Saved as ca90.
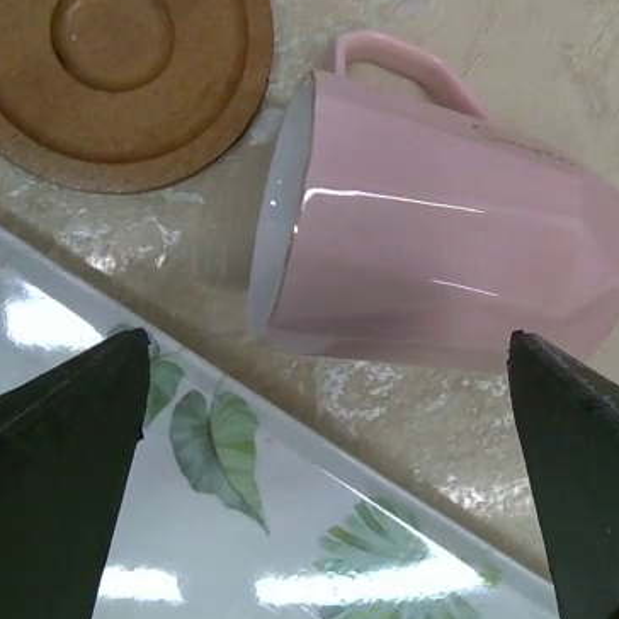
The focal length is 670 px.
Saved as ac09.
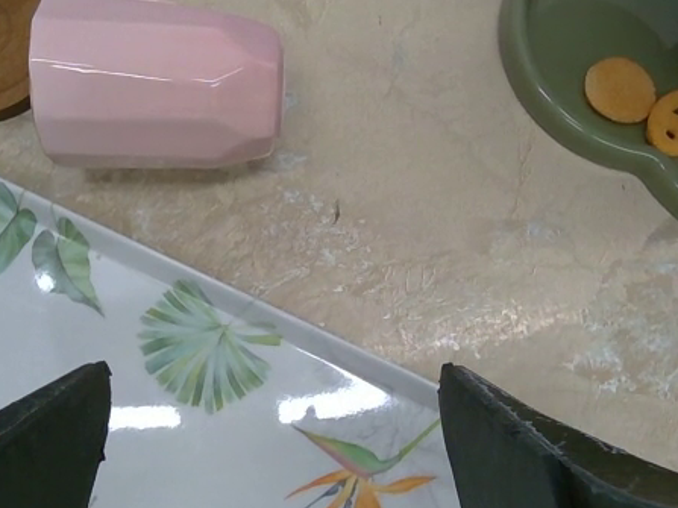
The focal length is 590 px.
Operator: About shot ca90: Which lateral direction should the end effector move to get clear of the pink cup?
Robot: left
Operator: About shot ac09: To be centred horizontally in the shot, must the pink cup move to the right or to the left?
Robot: right
